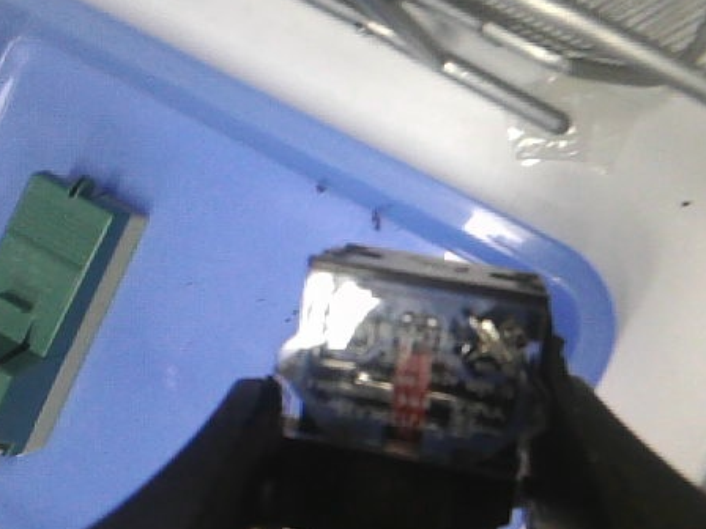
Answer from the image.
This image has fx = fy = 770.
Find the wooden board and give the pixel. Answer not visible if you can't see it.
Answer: not visible
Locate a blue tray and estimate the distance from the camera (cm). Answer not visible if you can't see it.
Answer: (218,162), 35.0 centimetres
